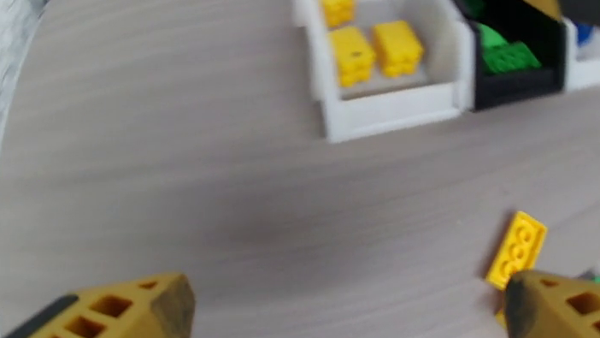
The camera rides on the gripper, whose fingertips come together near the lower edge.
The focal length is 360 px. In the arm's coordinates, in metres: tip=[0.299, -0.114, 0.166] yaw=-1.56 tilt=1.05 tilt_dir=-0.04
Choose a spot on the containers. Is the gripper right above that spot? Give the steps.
Containers: pixel (393, 116)
Going straight down, the gripper lands at: (322, 317)
Error right in the image ≈ 0.049 m
Error up in the image ≈ 0.140 m
Image right, in the arm's axes = (cos(yaw), sin(yaw)) = (cos(-1.56), sin(-1.56)) = (0.011, -1.000)
Image up, in the arm's axes = (-sin(yaw), cos(yaw)) = (1.000, 0.011)
Move = error right × image right + error up × image up = 0.049 × (0.011, -1.000) + 0.140 × (1.000, 0.011) = (0.141, -0.047) m
Goal = tip + move = (0.299, -0.114) + (0.141, -0.047) = (0.440, -0.161) m
Distance to move = √(0.141² + (-0.047)²) = 0.149 m
Lined up (within 0.02 m)? 0.149 ≥ 0.02, so no
